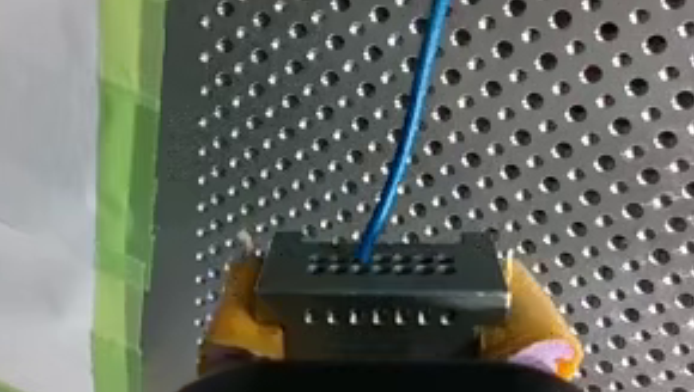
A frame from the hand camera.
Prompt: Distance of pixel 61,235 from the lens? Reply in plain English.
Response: The depth is 51.4 cm.

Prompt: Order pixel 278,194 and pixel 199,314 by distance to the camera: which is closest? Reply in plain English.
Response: Going with pixel 278,194.

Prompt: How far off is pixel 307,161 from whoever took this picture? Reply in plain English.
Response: Roughly 39.6 cm.

